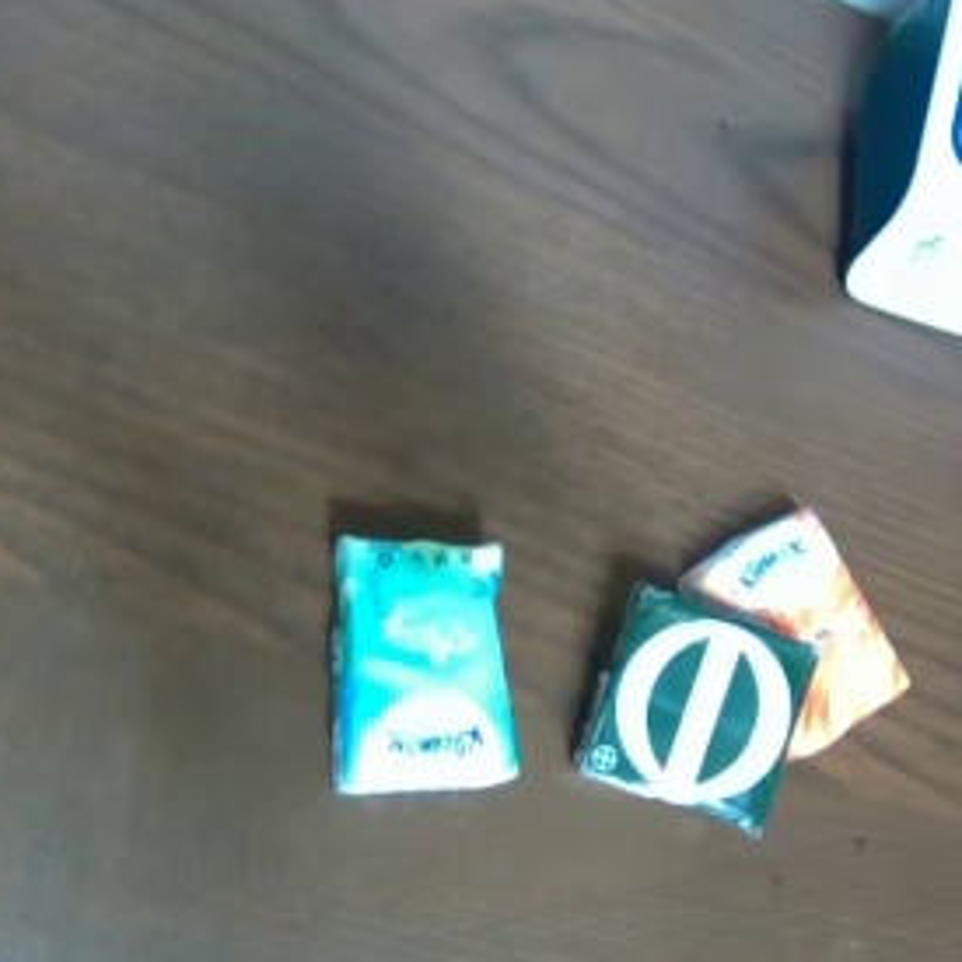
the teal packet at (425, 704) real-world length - 7.2 centimetres.
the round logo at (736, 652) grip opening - 5.6 centimetres.
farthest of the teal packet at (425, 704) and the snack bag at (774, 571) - The snack bag.
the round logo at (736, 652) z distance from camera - 35.9 centimetres.
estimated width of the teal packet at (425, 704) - 4.9 centimetres.
